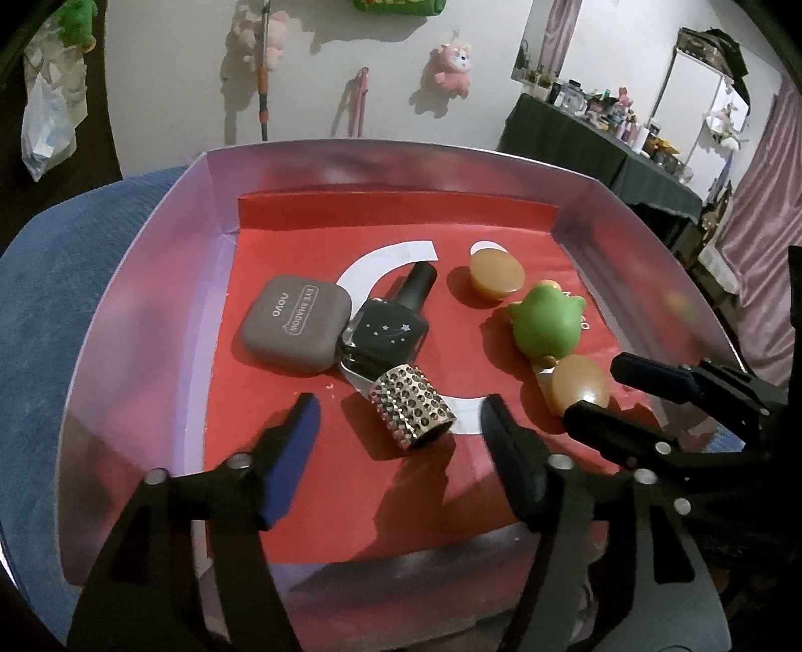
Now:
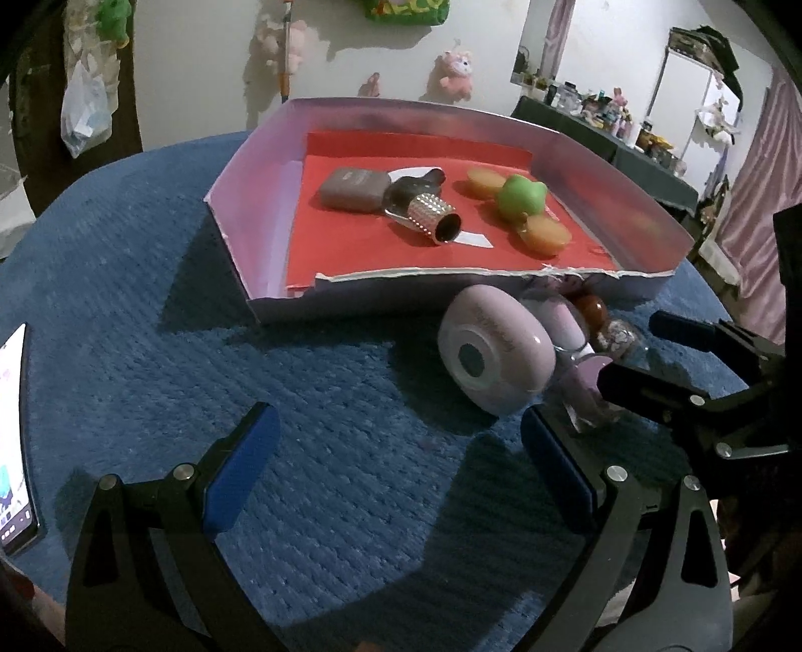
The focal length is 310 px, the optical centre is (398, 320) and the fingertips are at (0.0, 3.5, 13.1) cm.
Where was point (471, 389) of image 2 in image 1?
out of view
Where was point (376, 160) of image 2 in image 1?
[341, 234]
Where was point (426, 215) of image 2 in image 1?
[394, 427]
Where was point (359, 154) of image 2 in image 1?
[317, 224]
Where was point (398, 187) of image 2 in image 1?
[359, 340]
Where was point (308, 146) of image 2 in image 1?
[240, 219]
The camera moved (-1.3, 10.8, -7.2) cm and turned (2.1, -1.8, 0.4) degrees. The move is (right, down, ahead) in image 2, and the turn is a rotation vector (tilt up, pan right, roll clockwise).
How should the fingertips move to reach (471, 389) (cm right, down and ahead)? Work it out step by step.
In image 1: out of view, so can't triangulate
Depth by eye ≈ 11.8 cm
Right of the camera = (x - centre x) · depth / focal length = (471 - 398) · 11.8 / 310 = 2.8 cm
Down from the camera = (y - centre y) · depth / focal length = (389 - 320) · 11.8 / 310 = 2.6 cm
From the fingertips = (right, down, depth) - fingertips = (2.8, 2.6, 11.8) - (0.0, 3.5, 13.1) = (2.8, -0.9, -1.3) cm
Would closing now pinch that exact spot? maybe
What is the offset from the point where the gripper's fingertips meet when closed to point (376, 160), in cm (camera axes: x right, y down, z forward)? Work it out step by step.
In image 1: (341, 234)
Lens distortion: too large to triangulate
Depth by eye ≈ 28.1 cm
Right of the camera ≈ -2.2 cm
Down from the camera ≈ -16.0 cm
From the fingertips = (right, down, depth) - fingertips = (-2.2, -16.0, 28.1) - (0.0, 3.5, 13.1) = (-2.2, -19.5, 15.0) cm
Would closing now pinch that exact spot? no
